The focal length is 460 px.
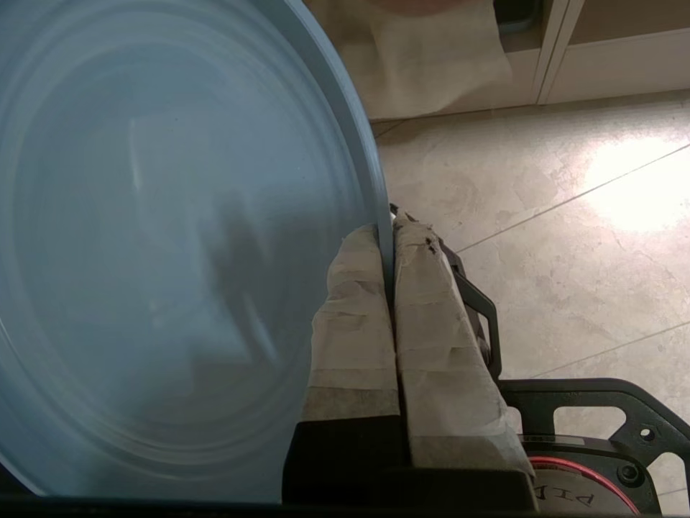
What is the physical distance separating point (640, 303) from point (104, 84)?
108.6 centimetres

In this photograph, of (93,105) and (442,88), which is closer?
(93,105)

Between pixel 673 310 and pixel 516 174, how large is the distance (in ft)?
1.41

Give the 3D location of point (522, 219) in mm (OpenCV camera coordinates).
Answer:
(398, -88, 1021)

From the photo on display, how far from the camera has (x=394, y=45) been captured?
1.945ft

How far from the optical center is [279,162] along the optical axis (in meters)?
0.15

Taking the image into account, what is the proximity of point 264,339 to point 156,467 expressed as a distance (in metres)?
0.07

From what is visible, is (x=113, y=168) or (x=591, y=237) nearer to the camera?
(x=113, y=168)

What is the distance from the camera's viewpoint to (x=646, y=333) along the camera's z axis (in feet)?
3.16

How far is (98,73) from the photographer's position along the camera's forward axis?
15.7 centimetres

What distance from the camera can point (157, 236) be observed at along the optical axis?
17.9 centimetres

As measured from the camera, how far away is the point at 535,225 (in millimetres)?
1015

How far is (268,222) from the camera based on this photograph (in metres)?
0.16

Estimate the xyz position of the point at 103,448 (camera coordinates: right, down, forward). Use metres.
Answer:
(-0.097, 0.076, 0.184)

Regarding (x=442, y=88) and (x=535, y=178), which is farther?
(x=535, y=178)

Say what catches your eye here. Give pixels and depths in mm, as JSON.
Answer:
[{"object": "tiled floor", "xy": [605, 237], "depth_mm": 972}]

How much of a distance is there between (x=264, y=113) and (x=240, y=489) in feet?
0.44

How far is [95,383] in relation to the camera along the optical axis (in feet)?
0.62
